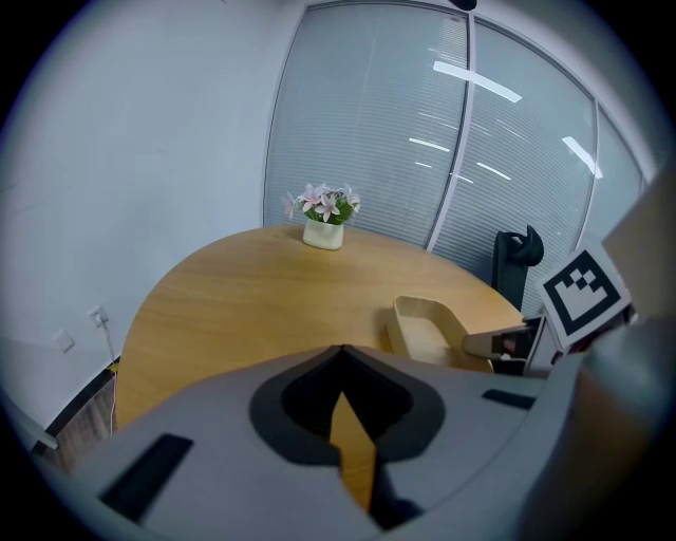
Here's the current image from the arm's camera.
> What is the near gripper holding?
Nothing that can be seen.
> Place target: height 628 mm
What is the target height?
The target height is 628 mm.
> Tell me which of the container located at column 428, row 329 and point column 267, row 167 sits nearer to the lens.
container located at column 428, row 329
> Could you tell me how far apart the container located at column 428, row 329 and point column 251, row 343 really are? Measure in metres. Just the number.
0.255
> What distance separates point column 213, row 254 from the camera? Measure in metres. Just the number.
0.300
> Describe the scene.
A wide-angle view shows a rounded wooden table with a white pot of pink and white flowers and a pale tray on it. Behind it are a plain white wall and glass panels with blinds, with something like a black chair at the right. A gripper fills the foreground, and a black-and-white square marker is visible on the right.
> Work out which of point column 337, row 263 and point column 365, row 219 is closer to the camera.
point column 337, row 263
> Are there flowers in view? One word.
Yes
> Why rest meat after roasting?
Resting lets the juices settle so less is lost when the meat is cut.
